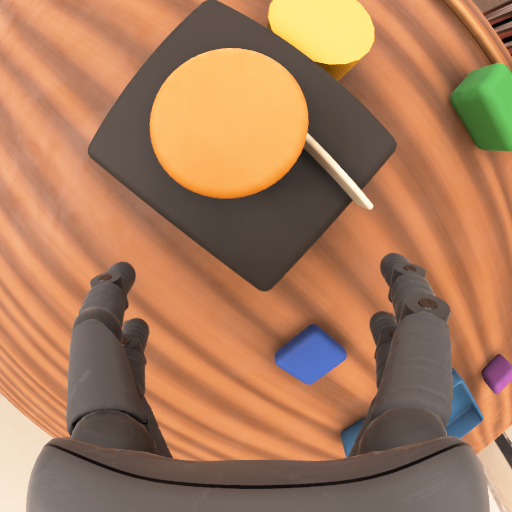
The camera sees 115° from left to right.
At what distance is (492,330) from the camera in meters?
0.22

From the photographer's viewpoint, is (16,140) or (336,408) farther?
(336,408)

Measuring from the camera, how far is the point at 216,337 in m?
0.21

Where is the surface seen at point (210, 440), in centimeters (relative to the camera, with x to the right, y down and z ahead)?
(-6.2, 25.0, 27.8)

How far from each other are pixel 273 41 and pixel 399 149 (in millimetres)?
125

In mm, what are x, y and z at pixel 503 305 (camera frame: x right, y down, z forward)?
(316, 63, 211)

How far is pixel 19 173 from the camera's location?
162 mm

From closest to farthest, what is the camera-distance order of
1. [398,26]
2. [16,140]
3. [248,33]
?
[248,33], [398,26], [16,140]

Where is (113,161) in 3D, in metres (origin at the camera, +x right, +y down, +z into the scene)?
(-0.072, -0.048, 0.109)

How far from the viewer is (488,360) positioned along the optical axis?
243 mm

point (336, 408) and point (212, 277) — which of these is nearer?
point (212, 277)

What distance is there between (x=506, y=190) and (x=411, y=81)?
15.4 centimetres

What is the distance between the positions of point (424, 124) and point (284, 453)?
426mm

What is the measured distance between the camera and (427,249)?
0.19m

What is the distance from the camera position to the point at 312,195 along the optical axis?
0.12m

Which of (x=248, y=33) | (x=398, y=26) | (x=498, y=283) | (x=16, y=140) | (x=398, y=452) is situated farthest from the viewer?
(x=498, y=283)

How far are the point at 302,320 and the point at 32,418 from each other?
61.3 cm

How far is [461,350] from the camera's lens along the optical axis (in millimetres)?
231

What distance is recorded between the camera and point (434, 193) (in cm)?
17.0

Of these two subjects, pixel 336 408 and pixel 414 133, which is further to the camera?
pixel 336 408

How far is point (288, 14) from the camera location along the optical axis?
0.09 metres

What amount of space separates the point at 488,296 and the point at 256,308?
269 mm

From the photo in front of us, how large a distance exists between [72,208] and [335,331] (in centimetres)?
25.5
